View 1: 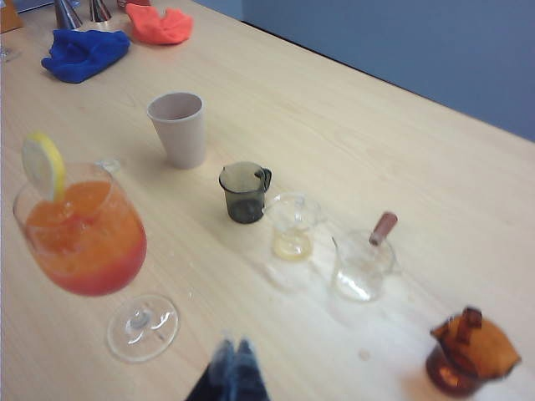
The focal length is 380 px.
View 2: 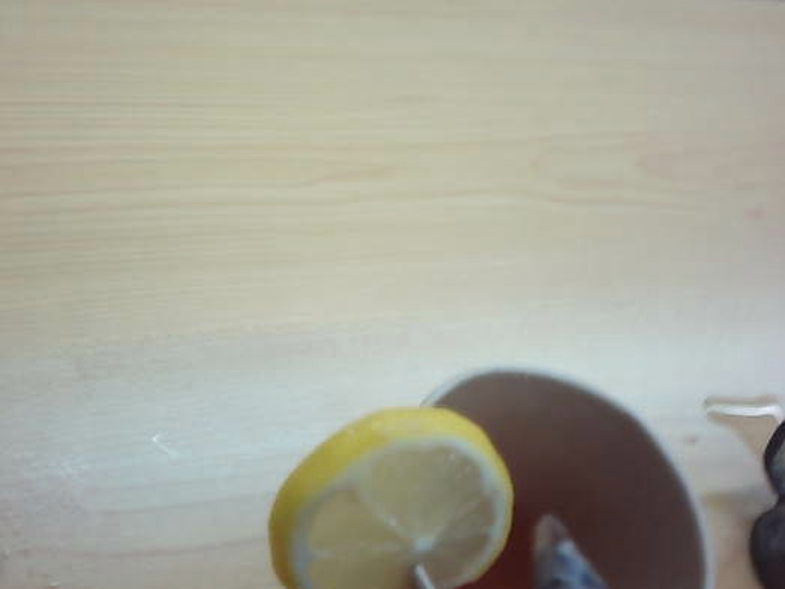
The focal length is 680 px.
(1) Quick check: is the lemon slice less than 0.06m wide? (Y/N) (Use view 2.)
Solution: Y
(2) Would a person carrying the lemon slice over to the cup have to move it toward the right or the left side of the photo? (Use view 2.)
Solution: Right
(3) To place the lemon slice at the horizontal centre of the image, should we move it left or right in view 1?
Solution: Right
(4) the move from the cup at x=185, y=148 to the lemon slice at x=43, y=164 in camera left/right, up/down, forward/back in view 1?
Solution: 0.030m left, then 0.049m down, then 0.281m back
